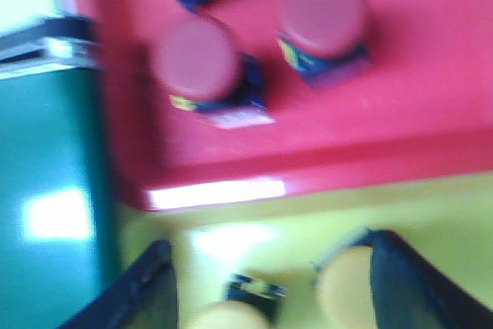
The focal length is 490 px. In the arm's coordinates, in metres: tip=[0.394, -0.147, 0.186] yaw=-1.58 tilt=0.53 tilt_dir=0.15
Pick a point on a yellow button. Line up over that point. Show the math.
Yellow button: pixel (345, 295)
Going straight down, the gripper lands at: (306, 242)
Offset right in the picture ≈ 0.018 m
Offset up in the picture ≈ -0.019 m
Picture right, in the arm's axes = (cos(yaw), sin(yaw)) = (cos(-1.58), sin(-1.58)) = (-0.009, -1.000)
Picture up, in the arm's axes = (-sin(yaw), cos(yaw)) = (1.000, -0.009)
Move = offset right * picture right + offset up * picture up = 0.018 * (-0.009, -1.000) + (-0.019) * (1.000, -0.009) = (-0.019, -0.018) m
Target = tip + move = (0.394, -0.147) + (-0.019, -0.018) = (0.375, -0.165) m
Distance to move = sqrt((-0.019)^2 + (-0.018)^2) = 0.026 m
Lined up before moving (within 0.02 m)? 0.026 >= 0.02, so no
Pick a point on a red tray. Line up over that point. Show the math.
Red tray: pixel (474, 85)
Going straight down, the gripper lands at: (306, 242)
Offset right in the picture ≈ 0.096 m
Offset up in the picture ≈ 0.084 m
Picture right, in the arm's axes = (cos(yaw), sin(yaw)) = (cos(-1.58), sin(-1.58)) = (-0.009, -1.000)
Picture up, in the arm's axes = (-sin(yaw), cos(yaw)) = (1.000, -0.009)
Move = offset right * picture right + offset up * picture up = 0.096 * (-0.009, -1.000) + 0.084 * (1.000, -0.009) = (0.083, -0.097) m
Target = tip + move = (0.394, -0.147) + (0.083, -0.097) = (0.477, -0.244) m
Distance to move = sqrt(0.083^2 + (-0.097)^2) = 0.128 m
Lined up before moving (within 0.02 m)? 0.128 >= 0.02, so no
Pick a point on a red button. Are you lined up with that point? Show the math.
Red button: pixel (195, 55)
Going straight down, the gripper lands at: (306, 242)
Offset right in the picture ≈ -0.043 m
Offset up in the picture ≈ 0.085 m
Picture right, in the arm's axes = (cos(yaw), sin(yaw)) = (cos(-1.58), sin(-1.58)) = (-0.009, -1.000)
Picture up, in the arm's axes = (-sin(yaw), cos(yaw)) = (1.000, -0.009)
Move = offset right * picture right + offset up * picture up = -0.043 * (-0.009, -1.000) + 0.085 * (1.000, -0.009) = (0.085, 0.042) m
Target = tip + move = (0.394, -0.147) + (0.085, 0.042) = (0.479, -0.105) m
Distance to move = sqrt(0.085^2 + 0.042^2) = 0.095 m
Lined up (within 0.02 m)? 0.095 >= 0.02, so no
